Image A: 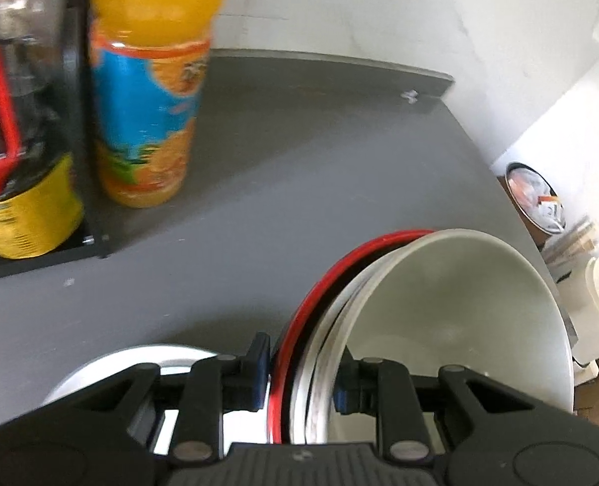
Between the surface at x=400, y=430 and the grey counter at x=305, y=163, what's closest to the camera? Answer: the surface at x=400, y=430
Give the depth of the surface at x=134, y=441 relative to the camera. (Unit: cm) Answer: 5.7cm
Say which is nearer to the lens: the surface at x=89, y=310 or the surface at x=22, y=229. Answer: the surface at x=22, y=229
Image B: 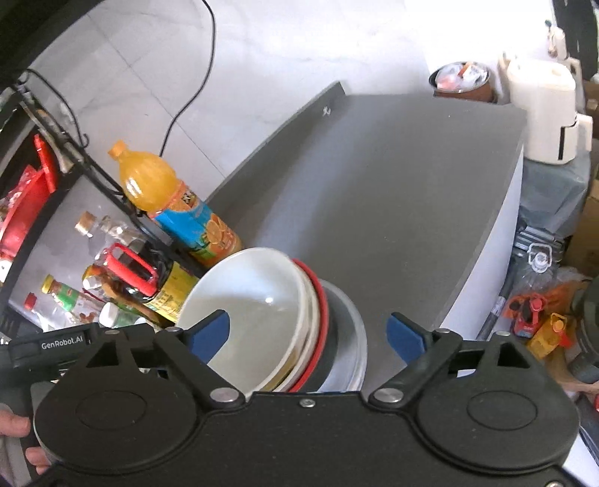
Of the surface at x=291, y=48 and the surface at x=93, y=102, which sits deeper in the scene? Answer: the surface at x=291, y=48
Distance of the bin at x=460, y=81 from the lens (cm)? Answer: 70.9cm
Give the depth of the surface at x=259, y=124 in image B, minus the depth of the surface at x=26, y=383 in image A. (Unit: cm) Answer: 40.4cm
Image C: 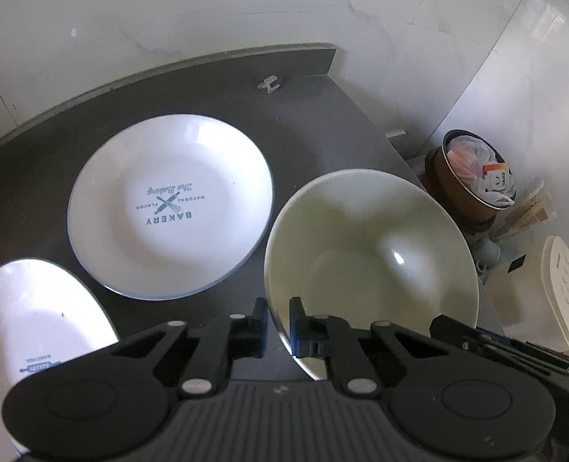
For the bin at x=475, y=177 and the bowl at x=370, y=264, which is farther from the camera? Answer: the bin
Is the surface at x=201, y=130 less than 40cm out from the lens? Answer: yes
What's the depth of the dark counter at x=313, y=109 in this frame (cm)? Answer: 32.8cm
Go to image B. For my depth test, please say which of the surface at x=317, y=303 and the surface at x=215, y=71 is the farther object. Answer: the surface at x=215, y=71
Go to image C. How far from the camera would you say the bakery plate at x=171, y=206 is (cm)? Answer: 23.1cm
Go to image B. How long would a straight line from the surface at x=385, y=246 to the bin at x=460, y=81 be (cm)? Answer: 78.9cm
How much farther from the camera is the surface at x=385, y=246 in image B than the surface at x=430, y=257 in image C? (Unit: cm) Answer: 14.8cm
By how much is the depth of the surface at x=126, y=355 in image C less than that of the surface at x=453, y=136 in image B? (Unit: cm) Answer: 33.2cm
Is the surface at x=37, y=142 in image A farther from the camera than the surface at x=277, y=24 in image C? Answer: no
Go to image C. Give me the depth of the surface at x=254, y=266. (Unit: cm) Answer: 22.8cm
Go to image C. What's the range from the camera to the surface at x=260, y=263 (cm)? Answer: 23.0cm
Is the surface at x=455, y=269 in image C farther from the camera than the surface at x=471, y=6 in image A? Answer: no
